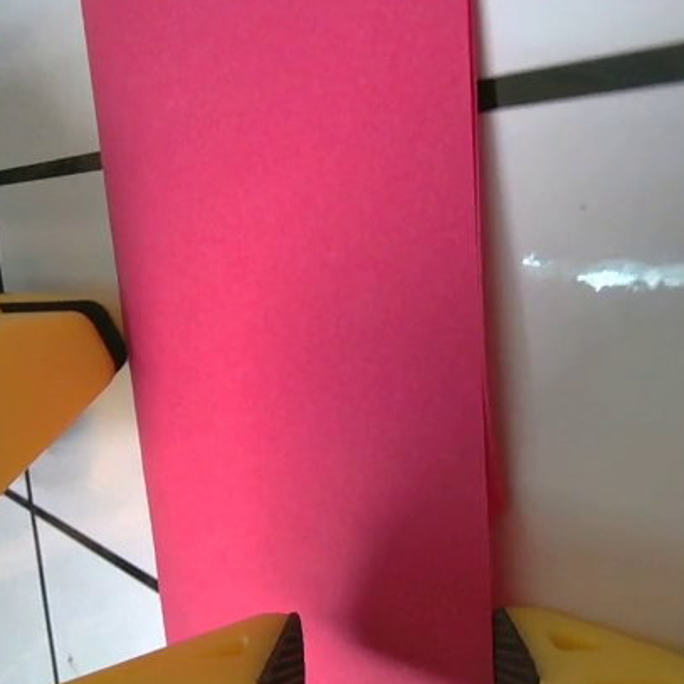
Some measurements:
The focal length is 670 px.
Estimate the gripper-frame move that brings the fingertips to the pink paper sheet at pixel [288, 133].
left: 0.017 m, then up: 0.063 m, then forward: 0.043 m

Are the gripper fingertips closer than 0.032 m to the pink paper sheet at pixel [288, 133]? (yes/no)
no

